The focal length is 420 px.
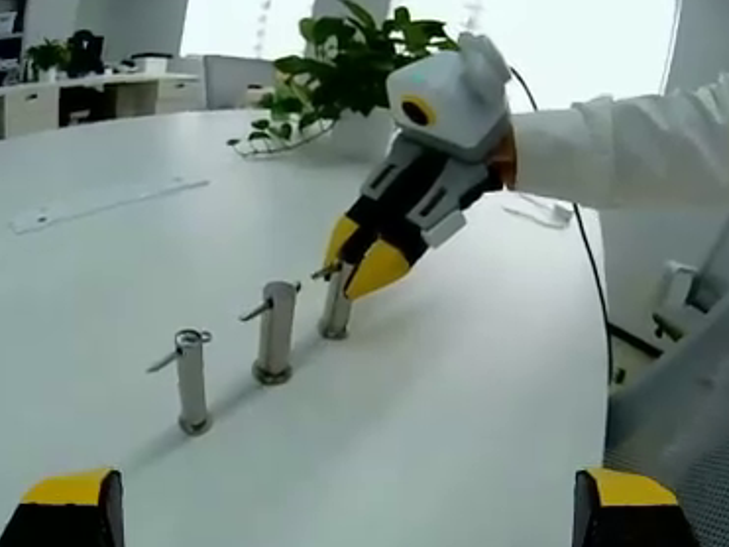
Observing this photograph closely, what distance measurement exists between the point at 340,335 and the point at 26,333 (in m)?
0.248

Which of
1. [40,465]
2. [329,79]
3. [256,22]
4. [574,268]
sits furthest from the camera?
[256,22]

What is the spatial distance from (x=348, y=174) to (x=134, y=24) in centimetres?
515.0

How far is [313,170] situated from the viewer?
741 millimetres

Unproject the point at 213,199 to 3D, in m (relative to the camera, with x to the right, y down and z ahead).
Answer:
(-0.199, -0.099, 0.520)

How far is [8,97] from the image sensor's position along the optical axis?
175.0 cm

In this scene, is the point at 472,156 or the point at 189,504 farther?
the point at 472,156

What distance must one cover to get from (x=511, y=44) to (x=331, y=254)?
2480mm

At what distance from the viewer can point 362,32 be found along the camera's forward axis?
31.33 inches

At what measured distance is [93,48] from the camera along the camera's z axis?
8.815 ft

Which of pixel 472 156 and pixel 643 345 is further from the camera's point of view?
pixel 643 345

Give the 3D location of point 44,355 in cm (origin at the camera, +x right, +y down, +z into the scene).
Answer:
(-22.0, 5.4, 21.9)

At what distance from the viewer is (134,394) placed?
219mm

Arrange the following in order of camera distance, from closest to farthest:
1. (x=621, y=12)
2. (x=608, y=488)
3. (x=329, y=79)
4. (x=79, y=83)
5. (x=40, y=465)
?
(x=608, y=488) < (x=40, y=465) < (x=329, y=79) < (x=621, y=12) < (x=79, y=83)

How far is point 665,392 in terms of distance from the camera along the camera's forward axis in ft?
0.872

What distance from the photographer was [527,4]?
79.10 inches

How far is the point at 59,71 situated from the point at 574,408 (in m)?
3.771

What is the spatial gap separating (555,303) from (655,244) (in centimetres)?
204.7

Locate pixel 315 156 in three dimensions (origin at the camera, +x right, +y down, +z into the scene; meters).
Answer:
(-0.102, -0.248, 0.850)

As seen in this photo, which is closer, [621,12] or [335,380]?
[335,380]

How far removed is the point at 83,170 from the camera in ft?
1.774

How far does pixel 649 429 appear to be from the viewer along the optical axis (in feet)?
0.846

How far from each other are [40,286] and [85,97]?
162.42 inches
